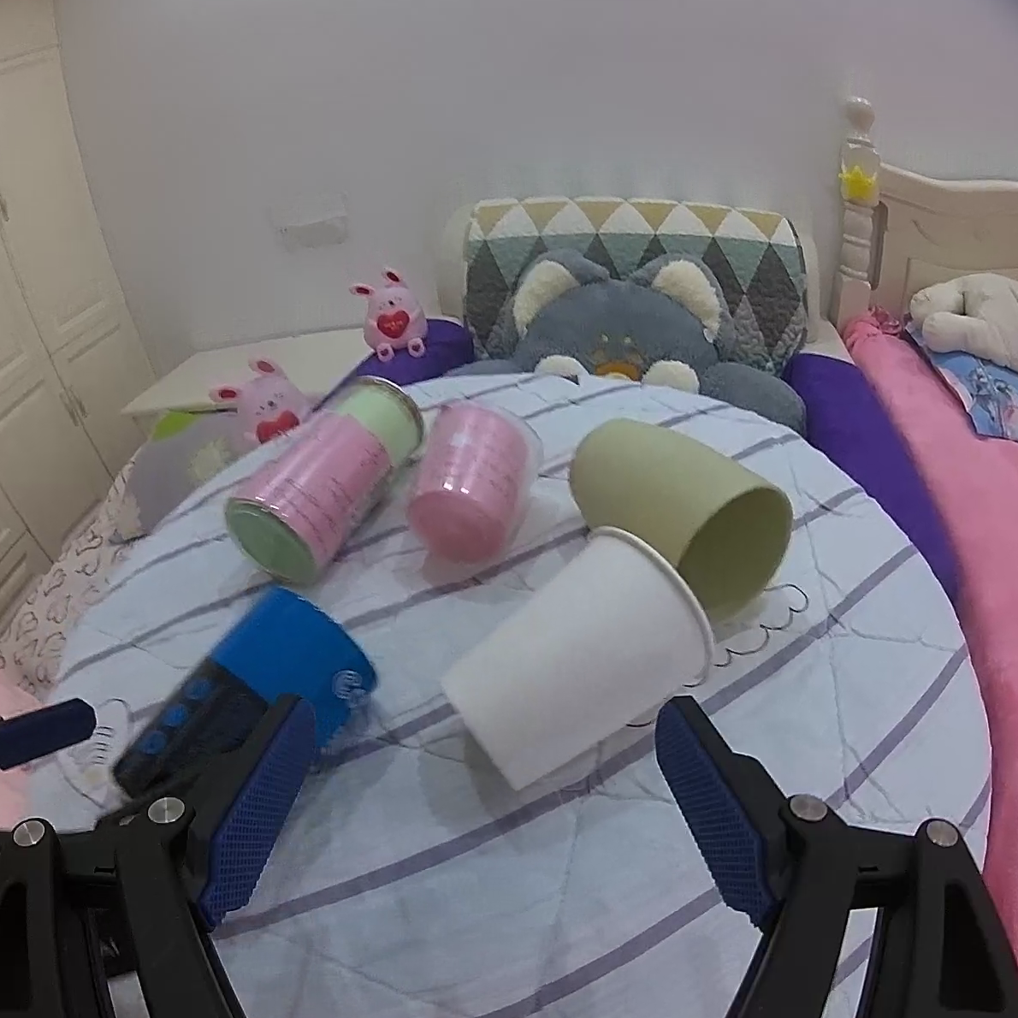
Measured side to side, is the white cup at (614, 635) larger than 9 cm?
nope

Which is closest to the camera between the white cup at (614, 635) and the green cup at (624, 472)?
the white cup

What is the real-world size of the white cup at (614, 635) at its longest?
approx. 8.6 cm

